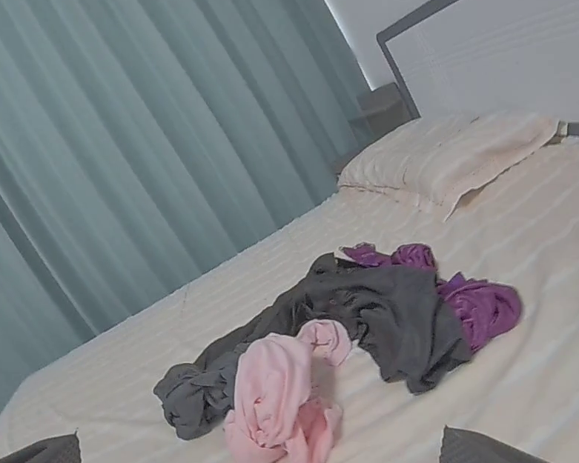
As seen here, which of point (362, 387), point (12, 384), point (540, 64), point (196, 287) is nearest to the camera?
point (362, 387)

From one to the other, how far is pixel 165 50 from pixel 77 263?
1.038 meters

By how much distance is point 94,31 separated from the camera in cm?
143.6

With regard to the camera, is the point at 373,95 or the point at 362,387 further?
the point at 373,95

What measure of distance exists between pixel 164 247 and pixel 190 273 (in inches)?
6.64

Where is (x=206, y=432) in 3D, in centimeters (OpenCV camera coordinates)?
(-13.0, 32.7, 56.5)

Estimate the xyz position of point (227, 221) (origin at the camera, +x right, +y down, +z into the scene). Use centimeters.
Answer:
(-27.9, -4.5, 173.1)

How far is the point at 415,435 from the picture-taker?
0.391 metres

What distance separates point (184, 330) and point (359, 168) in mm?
790

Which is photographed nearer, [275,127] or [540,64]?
[540,64]

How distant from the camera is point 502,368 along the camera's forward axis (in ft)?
1.344

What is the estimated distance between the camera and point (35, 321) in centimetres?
162.0

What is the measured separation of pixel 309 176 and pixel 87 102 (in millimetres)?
1059

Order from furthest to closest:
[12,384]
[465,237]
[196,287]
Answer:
[12,384]
[196,287]
[465,237]

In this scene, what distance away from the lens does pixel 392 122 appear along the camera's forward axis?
1636 millimetres

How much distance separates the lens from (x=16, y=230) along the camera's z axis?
1.524 metres

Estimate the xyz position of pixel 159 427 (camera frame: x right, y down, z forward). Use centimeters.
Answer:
(-24.0, 36.6, 63.9)

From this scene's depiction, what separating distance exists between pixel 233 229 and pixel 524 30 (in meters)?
1.343

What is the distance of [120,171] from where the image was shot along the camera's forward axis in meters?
1.577

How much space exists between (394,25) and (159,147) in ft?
3.506

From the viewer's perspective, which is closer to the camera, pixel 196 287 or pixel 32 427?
pixel 32 427

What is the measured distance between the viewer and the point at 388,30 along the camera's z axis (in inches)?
52.64

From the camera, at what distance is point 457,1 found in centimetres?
95.6
